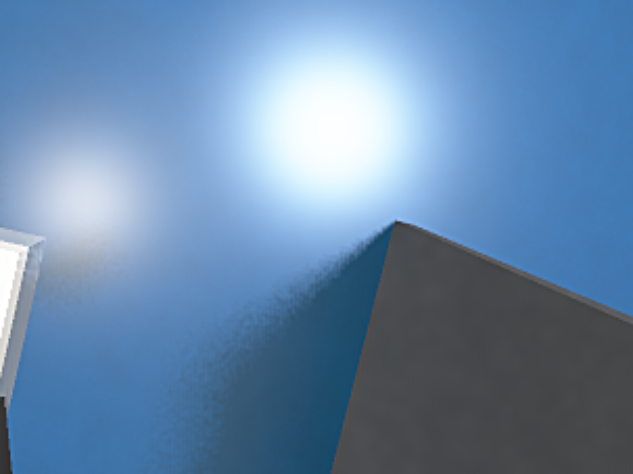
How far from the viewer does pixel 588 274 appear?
94.0cm

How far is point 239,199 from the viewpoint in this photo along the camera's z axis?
892 mm

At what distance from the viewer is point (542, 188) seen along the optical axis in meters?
0.924

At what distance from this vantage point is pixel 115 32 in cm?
86.3

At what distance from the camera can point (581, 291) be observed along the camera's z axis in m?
0.941

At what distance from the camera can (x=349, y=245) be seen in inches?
35.78

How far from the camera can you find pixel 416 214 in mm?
913
